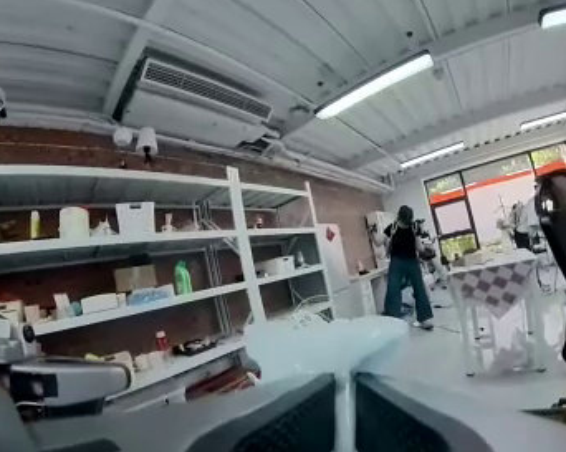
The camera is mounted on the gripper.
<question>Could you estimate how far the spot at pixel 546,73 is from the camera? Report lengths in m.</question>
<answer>Roughly 1.827 m.</answer>
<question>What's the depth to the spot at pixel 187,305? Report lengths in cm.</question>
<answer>I'd estimate 226.2 cm.</answer>
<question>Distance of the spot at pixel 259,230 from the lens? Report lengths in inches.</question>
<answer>Looks like 87.9 in.</answer>
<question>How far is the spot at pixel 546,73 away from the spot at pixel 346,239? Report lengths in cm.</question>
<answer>Roughly 399.5 cm in a straight line.</answer>
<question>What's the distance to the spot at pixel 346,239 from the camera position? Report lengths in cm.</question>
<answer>Approximately 428.1 cm.</answer>
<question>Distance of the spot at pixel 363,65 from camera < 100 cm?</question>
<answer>No</answer>
